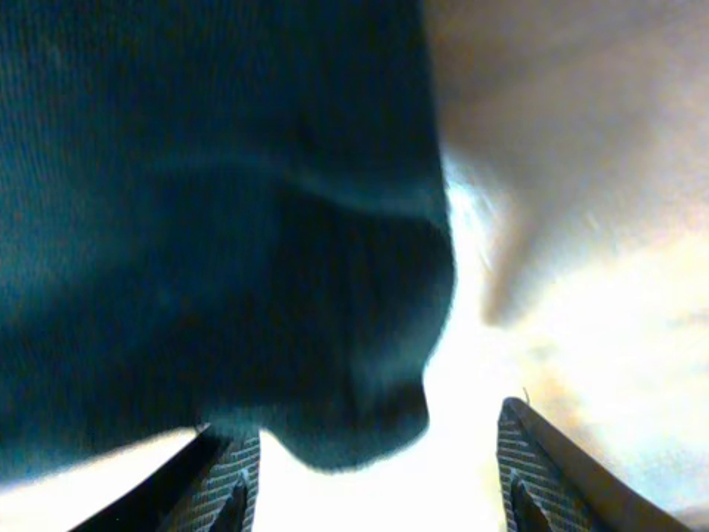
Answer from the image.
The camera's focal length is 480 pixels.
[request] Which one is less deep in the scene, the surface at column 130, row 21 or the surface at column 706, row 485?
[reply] surface at column 130, row 21
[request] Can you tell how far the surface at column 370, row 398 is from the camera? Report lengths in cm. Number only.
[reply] 7.7
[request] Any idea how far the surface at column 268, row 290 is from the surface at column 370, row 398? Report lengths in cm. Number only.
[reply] 2.4
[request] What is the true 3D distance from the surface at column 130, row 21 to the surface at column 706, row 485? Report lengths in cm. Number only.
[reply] 20.2
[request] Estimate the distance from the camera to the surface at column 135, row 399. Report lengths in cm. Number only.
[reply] 9.3
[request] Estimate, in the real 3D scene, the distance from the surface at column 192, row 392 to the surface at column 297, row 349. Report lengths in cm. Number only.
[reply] 2.3
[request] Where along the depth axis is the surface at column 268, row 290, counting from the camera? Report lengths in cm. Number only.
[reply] 8.1
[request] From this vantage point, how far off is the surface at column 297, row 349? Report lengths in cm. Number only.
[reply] 7.9
